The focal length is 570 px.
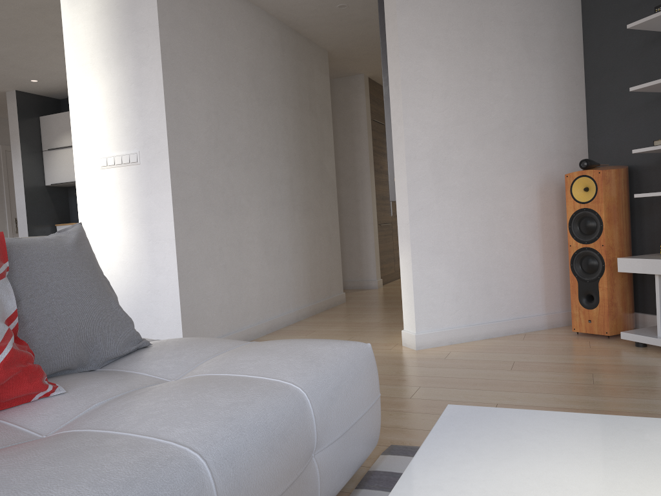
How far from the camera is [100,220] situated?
3.60 meters

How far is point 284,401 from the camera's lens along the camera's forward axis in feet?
4.31

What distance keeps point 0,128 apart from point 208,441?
8.01 metres

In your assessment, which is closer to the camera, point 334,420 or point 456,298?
point 334,420

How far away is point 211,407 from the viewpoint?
1.20 meters

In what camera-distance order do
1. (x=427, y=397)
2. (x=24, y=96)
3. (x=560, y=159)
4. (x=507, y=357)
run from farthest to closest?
(x=24, y=96) → (x=560, y=159) → (x=507, y=357) → (x=427, y=397)

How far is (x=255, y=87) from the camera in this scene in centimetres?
433

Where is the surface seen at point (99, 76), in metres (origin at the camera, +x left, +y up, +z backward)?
(1.43, 1.06, -3.53)

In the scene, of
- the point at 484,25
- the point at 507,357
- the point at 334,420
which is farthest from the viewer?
the point at 484,25

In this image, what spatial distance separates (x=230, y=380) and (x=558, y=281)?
3046 mm

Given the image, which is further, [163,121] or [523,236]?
[523,236]

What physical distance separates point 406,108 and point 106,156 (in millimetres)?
1866

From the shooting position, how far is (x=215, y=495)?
1011mm

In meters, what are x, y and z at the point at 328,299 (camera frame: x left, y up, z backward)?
(0.02, -0.49, -5.36)

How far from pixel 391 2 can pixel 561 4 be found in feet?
4.15

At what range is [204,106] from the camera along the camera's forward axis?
12.2 feet

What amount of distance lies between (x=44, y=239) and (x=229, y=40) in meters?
2.74

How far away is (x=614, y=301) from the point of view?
3401 millimetres

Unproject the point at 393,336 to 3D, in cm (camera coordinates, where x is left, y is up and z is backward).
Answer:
(-43, -61, -390)

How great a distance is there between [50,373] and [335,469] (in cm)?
79

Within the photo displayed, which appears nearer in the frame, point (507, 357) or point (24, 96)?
point (507, 357)

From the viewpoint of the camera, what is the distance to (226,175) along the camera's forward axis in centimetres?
391

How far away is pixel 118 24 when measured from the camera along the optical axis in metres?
3.45
